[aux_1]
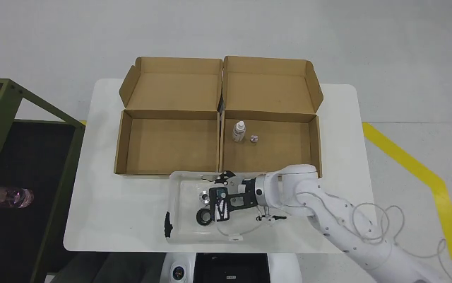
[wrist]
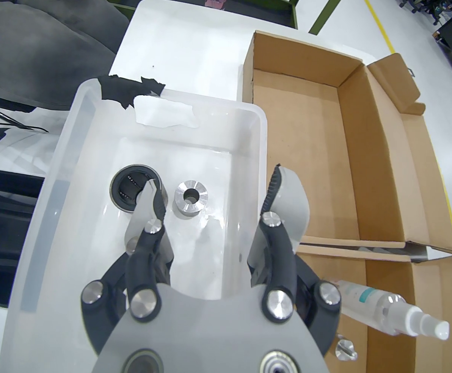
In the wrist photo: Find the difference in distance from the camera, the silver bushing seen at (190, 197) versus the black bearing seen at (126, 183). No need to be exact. 0.03 m
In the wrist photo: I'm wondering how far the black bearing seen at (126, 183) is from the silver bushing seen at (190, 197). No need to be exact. 0.07 m
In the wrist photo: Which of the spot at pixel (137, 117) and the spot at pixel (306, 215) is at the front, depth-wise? the spot at pixel (306, 215)
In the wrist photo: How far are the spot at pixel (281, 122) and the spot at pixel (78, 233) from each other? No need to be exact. 0.35 m
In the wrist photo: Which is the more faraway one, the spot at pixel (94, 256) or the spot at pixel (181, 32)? the spot at pixel (181, 32)
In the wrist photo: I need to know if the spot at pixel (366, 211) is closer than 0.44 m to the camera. yes
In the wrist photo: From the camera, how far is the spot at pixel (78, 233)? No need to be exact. 0.22 m
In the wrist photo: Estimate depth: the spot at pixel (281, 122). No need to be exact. 0.32 m
